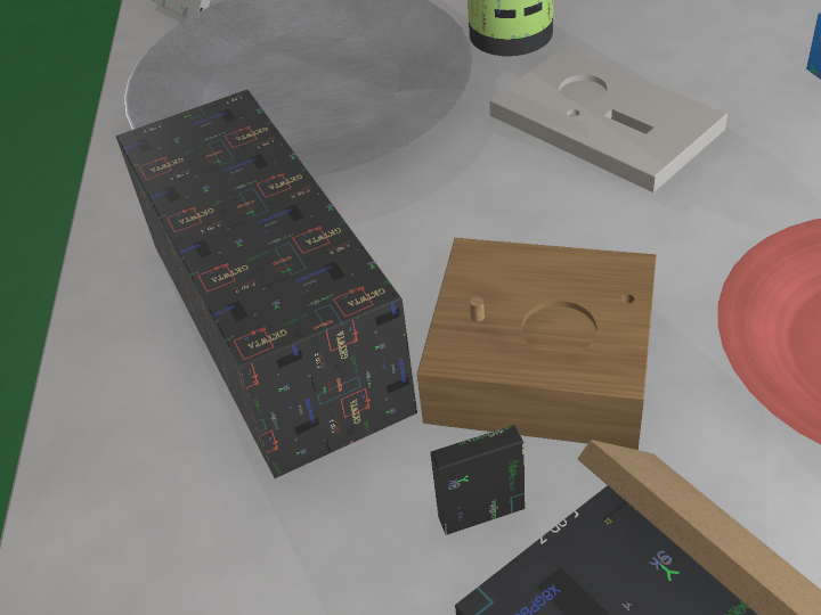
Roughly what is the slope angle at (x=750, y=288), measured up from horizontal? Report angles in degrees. around 22 degrees
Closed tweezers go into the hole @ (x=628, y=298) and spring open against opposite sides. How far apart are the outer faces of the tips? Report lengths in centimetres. around 0.7 cm
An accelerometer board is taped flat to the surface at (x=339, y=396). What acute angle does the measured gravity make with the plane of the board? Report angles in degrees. around 0 degrees
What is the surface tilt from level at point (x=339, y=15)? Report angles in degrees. around 16 degrees
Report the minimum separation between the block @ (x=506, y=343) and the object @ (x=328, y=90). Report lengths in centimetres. around 11.8 cm
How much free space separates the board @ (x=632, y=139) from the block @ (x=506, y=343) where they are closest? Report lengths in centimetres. around 10.1 cm
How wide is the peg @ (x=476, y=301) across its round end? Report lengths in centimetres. around 0.7 cm
